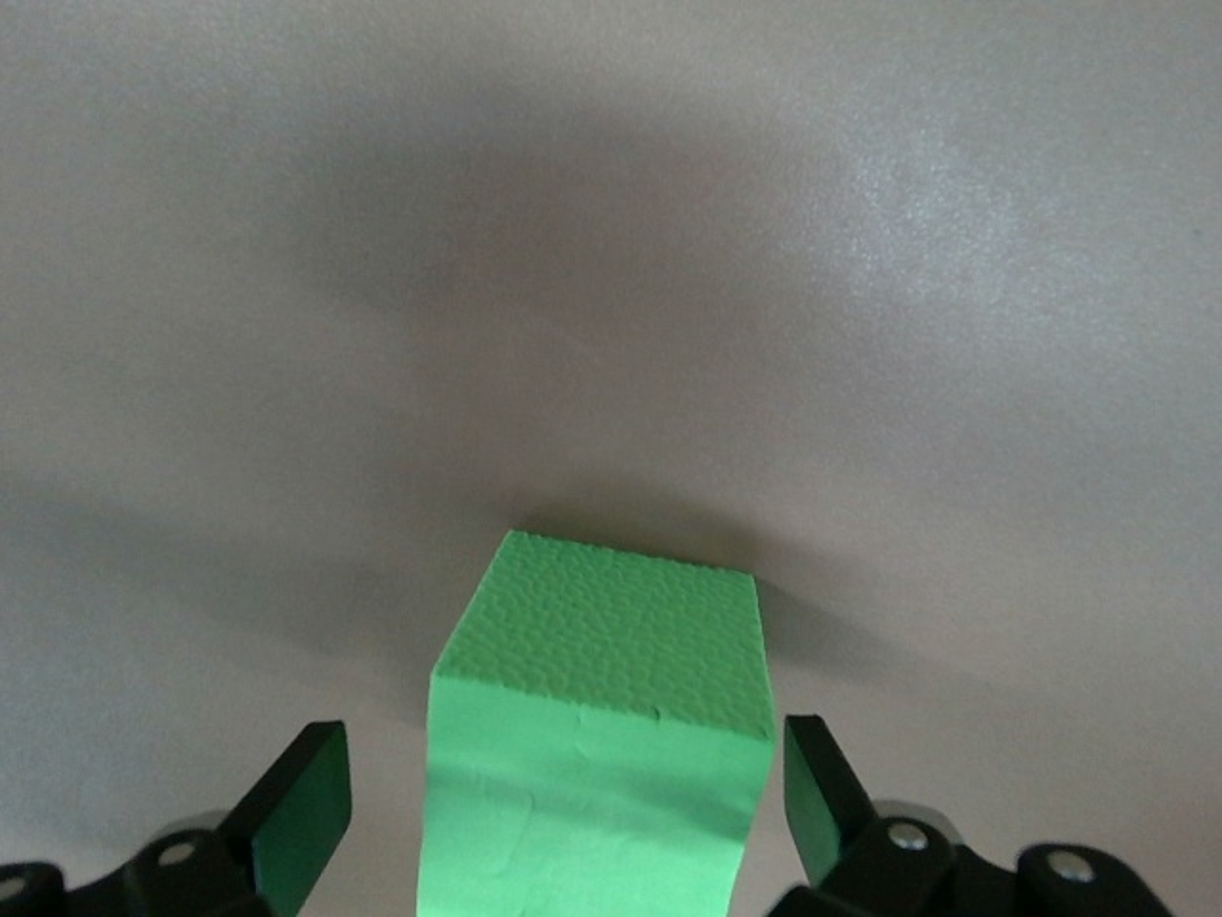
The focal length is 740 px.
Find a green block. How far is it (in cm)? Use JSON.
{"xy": [604, 721], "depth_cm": 12.3}
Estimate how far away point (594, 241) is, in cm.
15.3
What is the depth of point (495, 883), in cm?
13.4
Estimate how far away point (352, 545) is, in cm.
18.2
